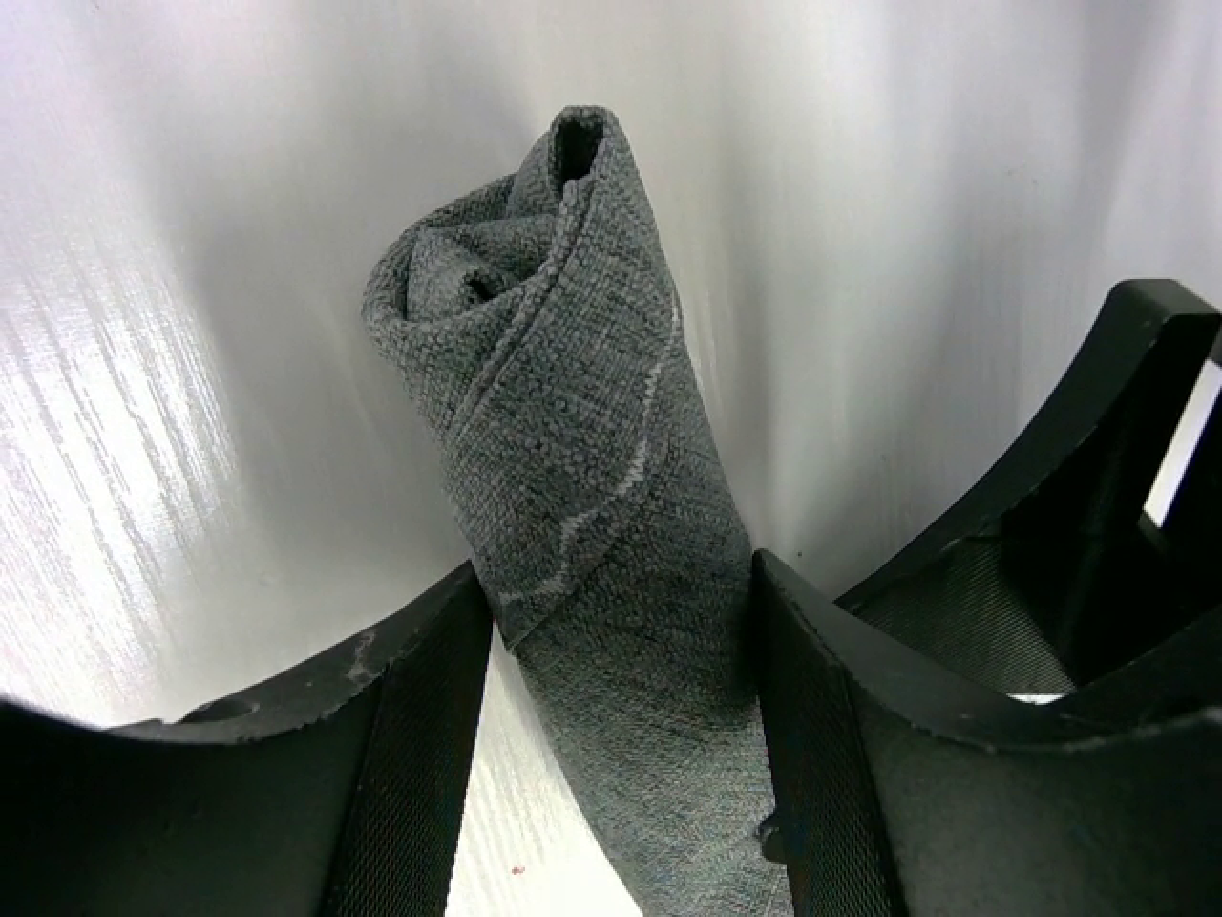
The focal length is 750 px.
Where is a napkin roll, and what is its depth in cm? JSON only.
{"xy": [573, 438], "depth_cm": 10.8}
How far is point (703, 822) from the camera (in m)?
0.142
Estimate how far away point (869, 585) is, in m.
0.184
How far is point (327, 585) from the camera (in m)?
0.140
